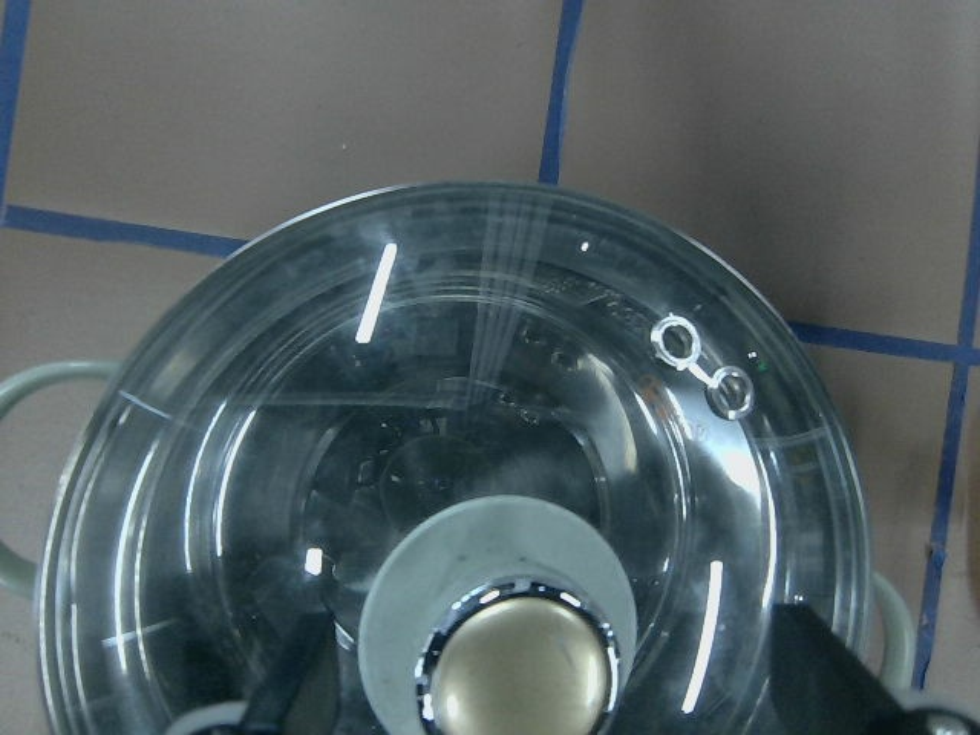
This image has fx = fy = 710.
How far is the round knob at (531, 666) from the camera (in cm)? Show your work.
Physical size ≈ 3.7 cm
Edges: (437, 666), (610, 666)
Size in pixels = 610 - 437 = 173 px
Distance from the camera = focal length × physical size / size in pixels = 710 × 3.7 / 173 = 15.2 cm
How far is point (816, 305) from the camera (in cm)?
36.6
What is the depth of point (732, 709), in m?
0.234
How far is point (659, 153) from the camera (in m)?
0.352
